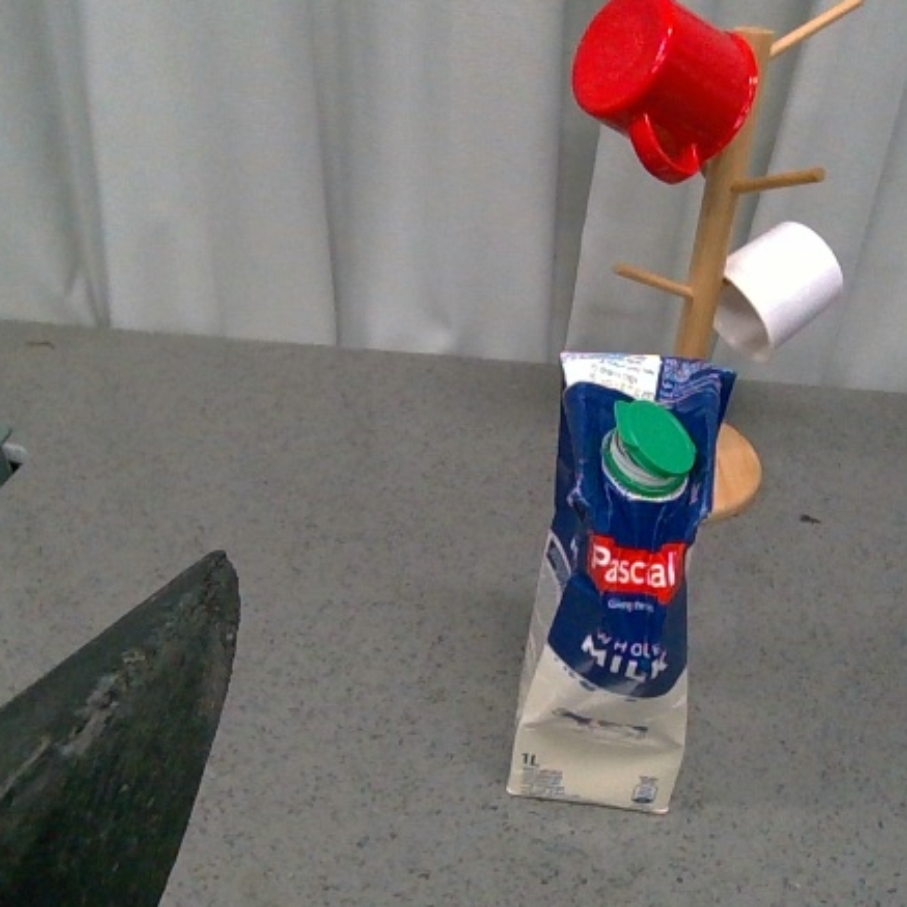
Find the left/right offset of the cup at (665, 77) relative to the tips of the gripper. Measure in cm. A rough figure will do. Say it as you would aloud.
Answer:
Seven centimetres right.
How much farther forward along the tool axis is the cup at (665, 77) than the fingertips (cm)? A rough figure will do. Say it as you would aloud.
Answer:
Thirty-five centimetres.
Vertical misalignment, gripper frame, to the cup at (665, 77): how much and which way (cm)? A rough figure will do. Say it as you would aloud.
Answer:
Two centimetres up.
